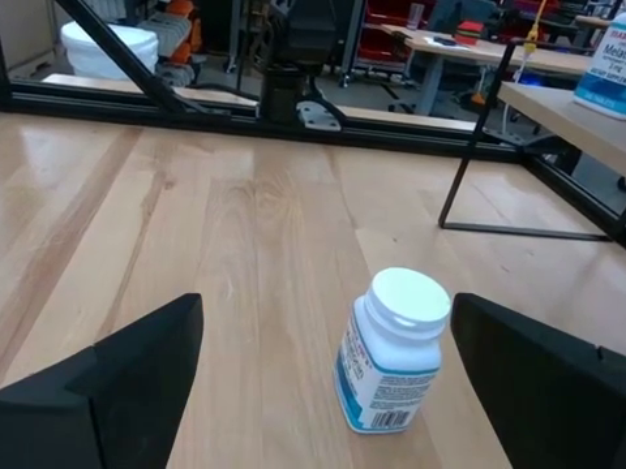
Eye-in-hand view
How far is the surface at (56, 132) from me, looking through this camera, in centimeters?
47.3 cm, roughly.
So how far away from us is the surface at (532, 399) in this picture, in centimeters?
7.8 cm.
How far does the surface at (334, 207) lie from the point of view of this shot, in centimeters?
Somewhere near 43.3 cm.
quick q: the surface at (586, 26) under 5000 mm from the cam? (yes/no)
yes
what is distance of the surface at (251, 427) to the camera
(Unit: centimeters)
22.0 cm.
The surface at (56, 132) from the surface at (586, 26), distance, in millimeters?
3907 mm or so.
